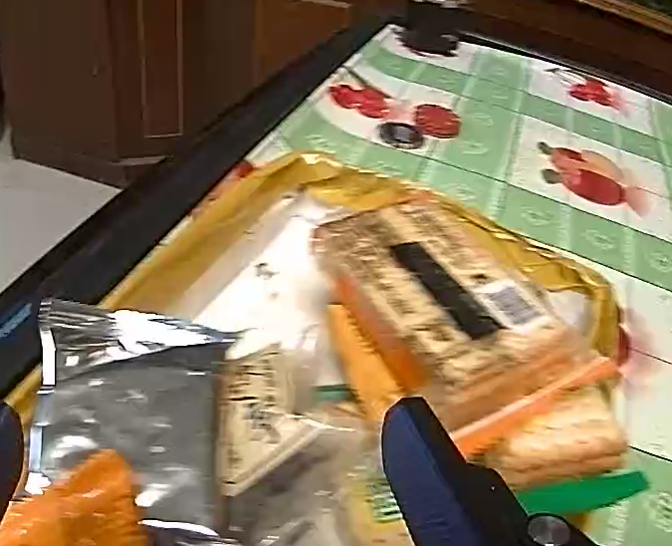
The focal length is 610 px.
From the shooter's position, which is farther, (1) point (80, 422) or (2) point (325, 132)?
(2) point (325, 132)

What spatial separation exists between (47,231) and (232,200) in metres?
1.36

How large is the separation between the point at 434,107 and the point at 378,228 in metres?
0.27

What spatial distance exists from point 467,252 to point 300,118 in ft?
0.74

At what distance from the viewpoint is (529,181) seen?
42.9 centimetres

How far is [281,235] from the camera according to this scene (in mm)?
329

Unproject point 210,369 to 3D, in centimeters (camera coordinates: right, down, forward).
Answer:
(-4.0, 3.1, 19.2)

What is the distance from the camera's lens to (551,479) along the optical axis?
0.18 meters

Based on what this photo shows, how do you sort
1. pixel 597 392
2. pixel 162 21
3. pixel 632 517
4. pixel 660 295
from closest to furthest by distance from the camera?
pixel 597 392
pixel 632 517
pixel 660 295
pixel 162 21

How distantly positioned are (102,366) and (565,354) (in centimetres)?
15.1

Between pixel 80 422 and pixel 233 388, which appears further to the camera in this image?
pixel 233 388

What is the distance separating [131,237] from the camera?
309 mm

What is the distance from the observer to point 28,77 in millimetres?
1469

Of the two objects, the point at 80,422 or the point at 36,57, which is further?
the point at 36,57

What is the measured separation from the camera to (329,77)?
1.588 feet

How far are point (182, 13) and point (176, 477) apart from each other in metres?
1.43

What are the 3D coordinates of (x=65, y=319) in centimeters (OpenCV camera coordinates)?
(-9.0, 1.6, 19.1)

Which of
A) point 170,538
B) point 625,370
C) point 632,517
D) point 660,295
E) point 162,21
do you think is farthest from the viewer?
point 162,21

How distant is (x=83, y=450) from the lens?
16.2 cm

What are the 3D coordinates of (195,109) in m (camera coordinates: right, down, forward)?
(-0.363, -0.434, 1.554)

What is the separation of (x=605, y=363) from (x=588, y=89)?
1.627 feet

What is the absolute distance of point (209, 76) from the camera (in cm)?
149.0

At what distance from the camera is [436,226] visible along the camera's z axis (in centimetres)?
24.7
